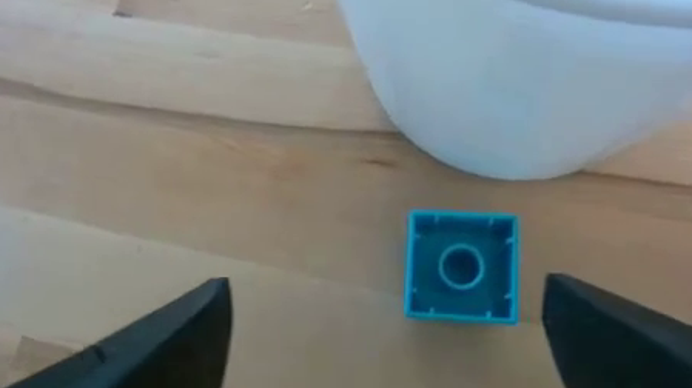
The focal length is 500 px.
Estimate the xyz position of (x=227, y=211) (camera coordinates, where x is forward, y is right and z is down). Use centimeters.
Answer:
(18.4, -4.3, 0.7)

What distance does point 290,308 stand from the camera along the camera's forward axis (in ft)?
0.560

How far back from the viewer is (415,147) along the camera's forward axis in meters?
0.183

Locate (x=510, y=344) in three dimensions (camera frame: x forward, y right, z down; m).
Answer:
(0.159, 0.053, 0.048)

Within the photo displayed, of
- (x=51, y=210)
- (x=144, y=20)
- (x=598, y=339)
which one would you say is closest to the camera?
(x=598, y=339)

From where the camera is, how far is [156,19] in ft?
0.698

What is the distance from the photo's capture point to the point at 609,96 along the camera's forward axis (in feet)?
0.316

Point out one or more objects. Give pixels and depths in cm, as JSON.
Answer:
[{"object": "small blue brick", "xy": [461, 267], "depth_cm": 14.9}, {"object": "white cup", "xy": [571, 37], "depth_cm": 7.6}]

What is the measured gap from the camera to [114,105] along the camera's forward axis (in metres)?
0.203

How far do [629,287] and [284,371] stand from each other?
0.381 feet

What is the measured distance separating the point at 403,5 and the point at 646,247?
125mm

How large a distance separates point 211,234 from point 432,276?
0.082 m

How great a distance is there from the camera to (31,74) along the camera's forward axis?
0.212m

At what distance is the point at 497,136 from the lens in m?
0.134

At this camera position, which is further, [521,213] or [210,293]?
[521,213]

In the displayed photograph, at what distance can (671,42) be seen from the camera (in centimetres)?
7.0

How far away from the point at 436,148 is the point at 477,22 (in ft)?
0.289
